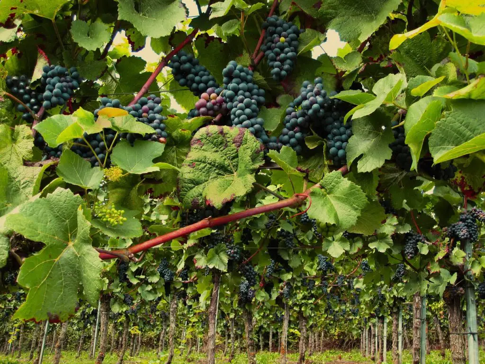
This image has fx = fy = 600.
### What would the hanging grape bunch at [246, 102] measure tip to tip?
[A] 1040 millimeters
[B] 534 millimeters
[C] 141 millimeters
[D] 274 millimeters
[C]

### Depth to the unripe green grape cluster at [109, 214], please.
[A] 602 millimeters
[B] 422 millimeters
[C] 859 millimeters
[C]

### How far should the jaws open to grab the grape stem at [218, 221]?
[A] 25 millimeters
[B] 12 millimeters
[B]

